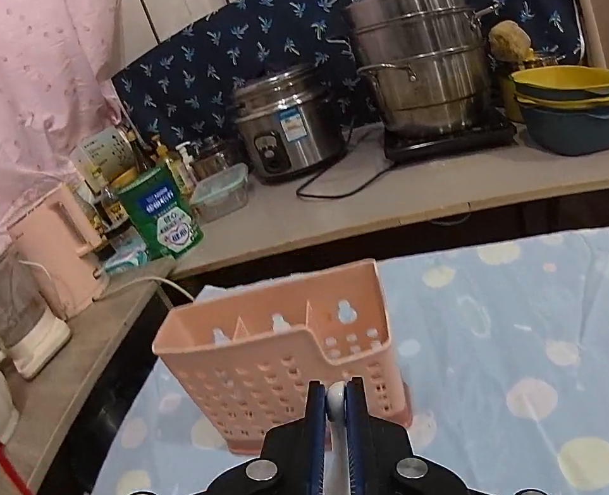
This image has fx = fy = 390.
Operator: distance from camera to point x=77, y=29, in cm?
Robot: That's 94.5 centimeters.
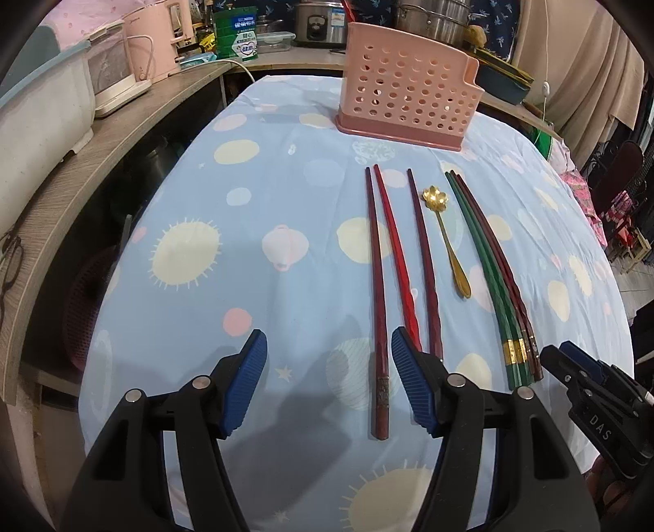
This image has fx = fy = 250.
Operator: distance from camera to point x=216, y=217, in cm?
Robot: That's 19.7 centimeters.
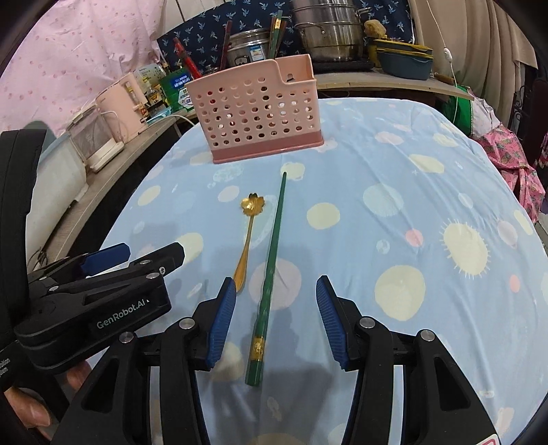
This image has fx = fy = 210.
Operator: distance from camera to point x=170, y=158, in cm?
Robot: That's 39.9 centimeters.
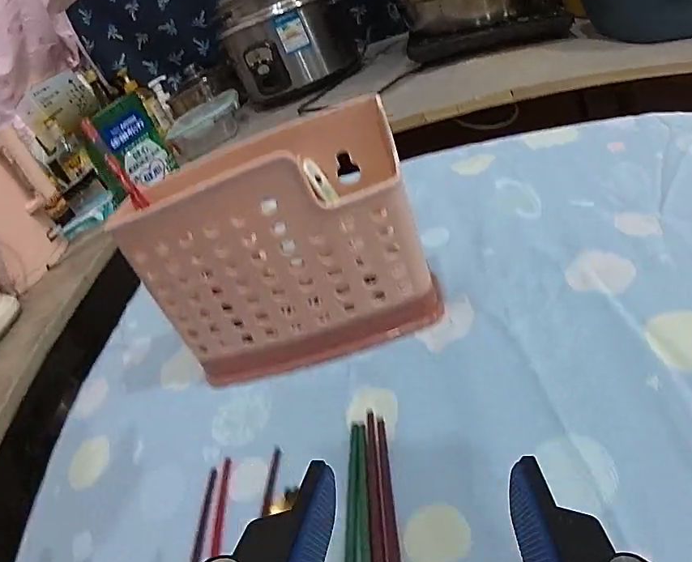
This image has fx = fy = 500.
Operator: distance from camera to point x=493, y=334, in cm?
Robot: That's 29.8 centimeters.
